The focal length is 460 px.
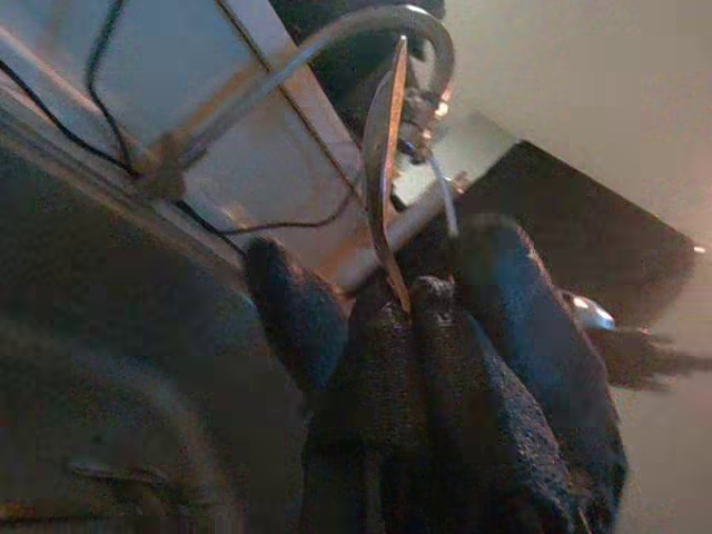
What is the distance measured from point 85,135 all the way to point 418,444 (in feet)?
1.59

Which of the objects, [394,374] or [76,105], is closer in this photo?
[394,374]

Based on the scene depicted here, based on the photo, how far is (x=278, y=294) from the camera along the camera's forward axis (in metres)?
0.11

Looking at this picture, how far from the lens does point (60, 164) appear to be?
1.283 feet

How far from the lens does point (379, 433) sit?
5.9 cm

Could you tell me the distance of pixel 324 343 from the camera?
3.86 inches

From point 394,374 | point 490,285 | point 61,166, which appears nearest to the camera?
point 394,374

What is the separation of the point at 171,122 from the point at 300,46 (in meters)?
0.16

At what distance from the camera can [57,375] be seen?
45.2cm

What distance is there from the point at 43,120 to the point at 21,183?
6.0 centimetres

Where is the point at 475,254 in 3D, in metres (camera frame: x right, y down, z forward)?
(0.023, -0.003, 0.092)

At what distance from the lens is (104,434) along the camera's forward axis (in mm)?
465

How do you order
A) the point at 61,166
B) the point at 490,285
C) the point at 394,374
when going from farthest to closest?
1. the point at 61,166
2. the point at 490,285
3. the point at 394,374

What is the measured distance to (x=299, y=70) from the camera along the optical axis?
1.554 ft

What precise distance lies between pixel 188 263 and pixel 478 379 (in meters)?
0.49

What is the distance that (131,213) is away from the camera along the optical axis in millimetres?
447

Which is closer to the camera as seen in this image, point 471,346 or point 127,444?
point 471,346

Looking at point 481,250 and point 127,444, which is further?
point 127,444

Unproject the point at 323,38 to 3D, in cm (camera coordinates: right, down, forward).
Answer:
(-3.3, -20.6, 40.3)

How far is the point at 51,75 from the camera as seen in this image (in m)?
0.40

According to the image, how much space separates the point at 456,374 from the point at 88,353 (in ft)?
1.70

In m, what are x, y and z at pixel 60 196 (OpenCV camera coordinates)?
(-0.264, -0.063, 0.396)
